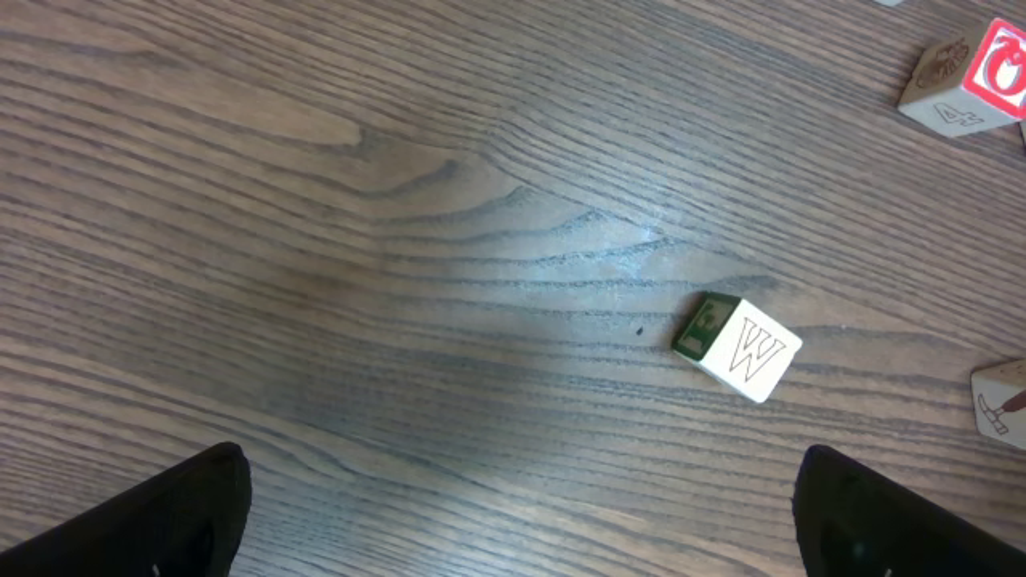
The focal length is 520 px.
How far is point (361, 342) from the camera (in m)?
0.212
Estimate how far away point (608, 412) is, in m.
0.224
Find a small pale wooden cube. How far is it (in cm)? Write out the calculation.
Location: (735, 343)
Edges: (715, 378), (759, 311)
Size in the image = sqrt((759 - 715)^2 + (378 - 311)^2) = 80 px
True size: about 3.0 cm
Depth = focal length * true size / size in the image = 520 * 3.0 / 80 = 19.5 cm
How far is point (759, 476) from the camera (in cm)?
23.2
